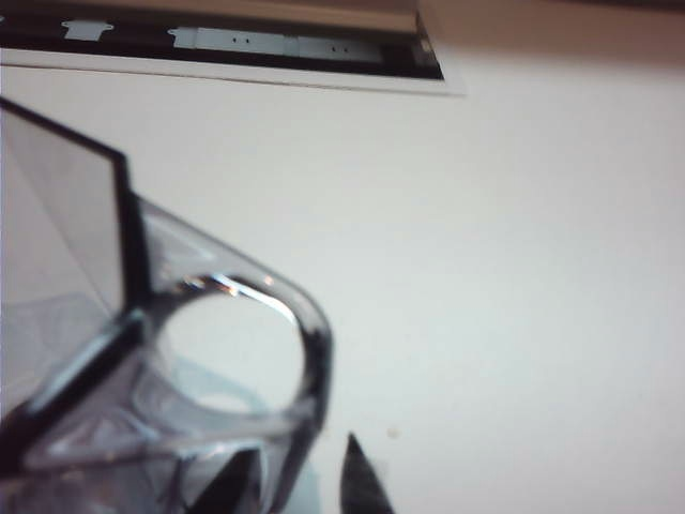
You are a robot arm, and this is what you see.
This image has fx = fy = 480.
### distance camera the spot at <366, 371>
0.177 metres

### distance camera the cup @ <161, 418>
0.166 metres

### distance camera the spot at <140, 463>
0.159 metres

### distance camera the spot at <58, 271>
0.187 metres

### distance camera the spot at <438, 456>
0.161 metres

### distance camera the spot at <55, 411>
0.167 metres

